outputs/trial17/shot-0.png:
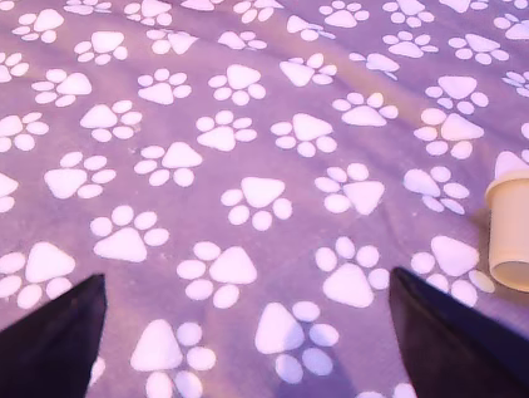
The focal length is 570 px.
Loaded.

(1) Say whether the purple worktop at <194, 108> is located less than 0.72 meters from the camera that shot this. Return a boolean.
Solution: true
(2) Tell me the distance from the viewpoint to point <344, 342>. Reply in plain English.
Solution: Depth: 0.226 meters.
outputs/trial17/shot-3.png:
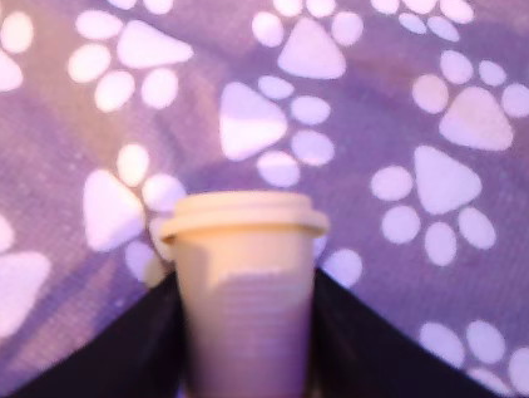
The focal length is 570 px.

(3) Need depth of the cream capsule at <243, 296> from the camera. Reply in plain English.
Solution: Roughly 0.107 meters from the viewpoint.
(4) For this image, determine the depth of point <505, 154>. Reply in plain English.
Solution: 0.167 meters.
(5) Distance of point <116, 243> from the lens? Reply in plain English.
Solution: 0.136 meters or so.
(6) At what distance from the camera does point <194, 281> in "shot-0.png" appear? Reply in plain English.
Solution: 0.239 meters or so.
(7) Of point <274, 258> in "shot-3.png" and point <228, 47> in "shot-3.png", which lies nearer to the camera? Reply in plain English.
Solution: The closer one is point <274, 258> in "shot-3.png".
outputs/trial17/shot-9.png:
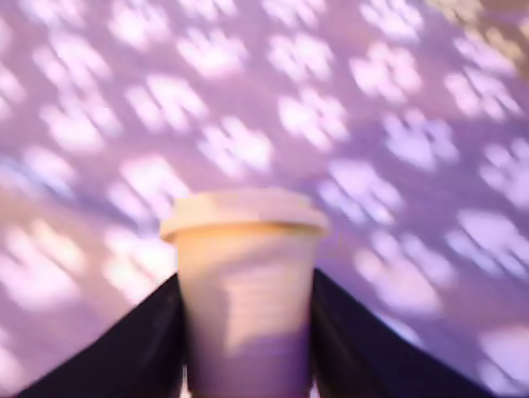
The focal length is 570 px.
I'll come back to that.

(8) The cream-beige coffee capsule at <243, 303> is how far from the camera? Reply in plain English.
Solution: I'd say 0.103 meters.
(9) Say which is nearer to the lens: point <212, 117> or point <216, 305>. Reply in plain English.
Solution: Point <216, 305>.
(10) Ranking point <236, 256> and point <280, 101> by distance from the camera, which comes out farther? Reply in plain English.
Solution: The more distant is point <280, 101>.
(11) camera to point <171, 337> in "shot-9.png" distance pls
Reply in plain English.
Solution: Point <171, 337> in "shot-9.png" sits about 0.110 meters away.
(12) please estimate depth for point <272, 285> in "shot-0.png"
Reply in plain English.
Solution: Depth: 0.240 meters.
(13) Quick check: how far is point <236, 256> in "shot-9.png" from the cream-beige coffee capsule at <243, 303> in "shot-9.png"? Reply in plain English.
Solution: About 0.008 meters.
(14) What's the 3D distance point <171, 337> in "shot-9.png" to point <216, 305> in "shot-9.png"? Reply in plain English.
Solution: About 0.013 meters.
